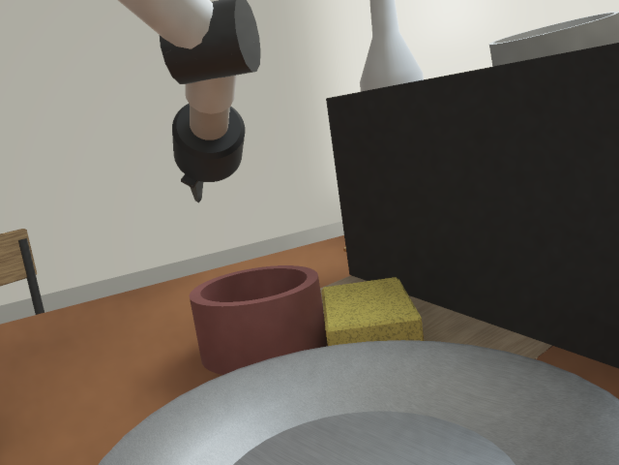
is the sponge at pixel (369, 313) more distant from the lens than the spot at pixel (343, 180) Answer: no
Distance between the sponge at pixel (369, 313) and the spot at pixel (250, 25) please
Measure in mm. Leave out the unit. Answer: 275
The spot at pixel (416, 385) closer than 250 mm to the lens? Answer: no
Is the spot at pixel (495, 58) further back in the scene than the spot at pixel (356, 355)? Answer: yes
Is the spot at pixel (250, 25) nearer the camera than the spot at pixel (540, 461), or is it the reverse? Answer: spot at pixel (540, 461)
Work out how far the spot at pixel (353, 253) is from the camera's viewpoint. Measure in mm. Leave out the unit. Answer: 566
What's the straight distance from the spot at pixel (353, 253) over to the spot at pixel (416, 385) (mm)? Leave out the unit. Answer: 254
